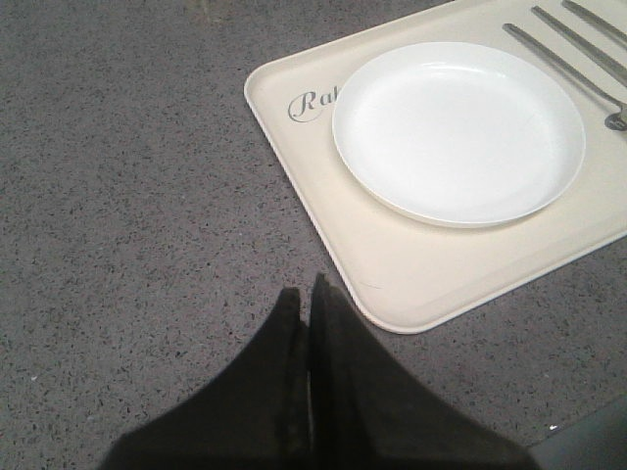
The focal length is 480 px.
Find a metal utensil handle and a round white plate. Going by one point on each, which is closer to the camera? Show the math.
Metal utensil handle: pixel (608, 31), depth ~ 43.4 cm
Round white plate: pixel (460, 134), depth ~ 37.3 cm
Depths: 37.3 < 43.4
Closer to the camera: round white plate
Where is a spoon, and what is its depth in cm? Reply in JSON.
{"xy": [612, 122], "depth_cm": 37.5}
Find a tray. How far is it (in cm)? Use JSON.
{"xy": [412, 273], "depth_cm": 31.3}
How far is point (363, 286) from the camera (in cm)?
31.0
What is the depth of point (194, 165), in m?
0.375
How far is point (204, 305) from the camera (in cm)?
31.0
